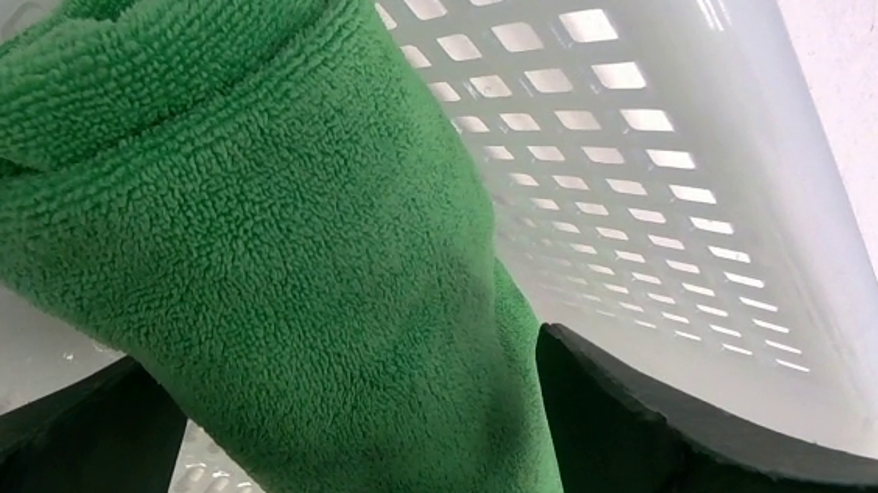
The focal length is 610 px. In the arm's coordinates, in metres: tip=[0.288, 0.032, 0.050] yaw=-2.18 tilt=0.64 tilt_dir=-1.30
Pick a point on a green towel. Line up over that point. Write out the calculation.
Green towel: at (221, 212)
Where the gripper would land: (368, 332)
Gap right in the image ≈ -0.039 m
Gap up in the image ≈ 0.050 m
Image right, in the arm's axes = (cos(yaw), sin(yaw)) = (cos(-2.18), sin(-2.18)) = (-0.572, -0.820)
Image up, in the arm's axes = (-sin(yaw), cos(yaw)) = (0.820, -0.572)
Move = gap right × image right + gap up × image up = -0.039 × (-0.572, -0.820) + 0.050 × (0.820, -0.572) = (0.063, 0.003) m
Target = tip + move = (0.288, 0.032) + (0.063, 0.003) = (0.351, 0.035) m
Distance to move = √(0.063² + 0.003²) = 0.063 m
Lined up before moving (within 0.02 m)? 0.063 ≥ 0.02, so no
